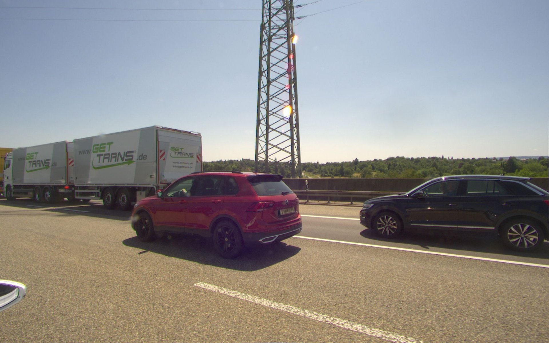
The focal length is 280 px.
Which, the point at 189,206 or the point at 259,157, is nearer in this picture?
the point at 189,206

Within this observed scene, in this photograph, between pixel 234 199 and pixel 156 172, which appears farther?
pixel 156 172

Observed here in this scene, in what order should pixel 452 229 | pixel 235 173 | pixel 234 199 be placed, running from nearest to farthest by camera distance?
pixel 234 199, pixel 235 173, pixel 452 229

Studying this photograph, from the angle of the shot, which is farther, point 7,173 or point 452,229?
point 7,173

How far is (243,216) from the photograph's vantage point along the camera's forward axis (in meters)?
5.09

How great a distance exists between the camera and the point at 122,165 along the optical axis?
1327cm

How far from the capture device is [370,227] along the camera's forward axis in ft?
23.8

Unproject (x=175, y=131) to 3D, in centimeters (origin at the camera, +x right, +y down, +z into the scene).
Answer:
(-454, -200, 1281)

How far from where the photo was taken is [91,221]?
33.1ft

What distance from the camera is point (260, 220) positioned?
198 inches

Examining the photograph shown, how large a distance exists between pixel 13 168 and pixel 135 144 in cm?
1531

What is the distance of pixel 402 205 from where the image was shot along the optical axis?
22.5ft

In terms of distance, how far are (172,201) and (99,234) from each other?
3.11 m

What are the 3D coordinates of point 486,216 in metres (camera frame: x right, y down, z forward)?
(4.45, 0.80, 5.89)

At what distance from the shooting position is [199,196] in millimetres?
5905

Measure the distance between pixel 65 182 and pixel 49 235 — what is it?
36.0ft

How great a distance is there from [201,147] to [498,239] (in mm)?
11810

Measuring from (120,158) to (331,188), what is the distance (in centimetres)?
1145

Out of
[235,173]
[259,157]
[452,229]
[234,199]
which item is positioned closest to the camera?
[234,199]

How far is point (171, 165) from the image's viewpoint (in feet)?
41.2

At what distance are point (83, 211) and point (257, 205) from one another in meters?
11.6

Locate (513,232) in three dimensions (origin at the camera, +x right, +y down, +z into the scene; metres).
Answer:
(4.93, 1.10, 5.80)

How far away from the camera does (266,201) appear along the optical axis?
5.16m
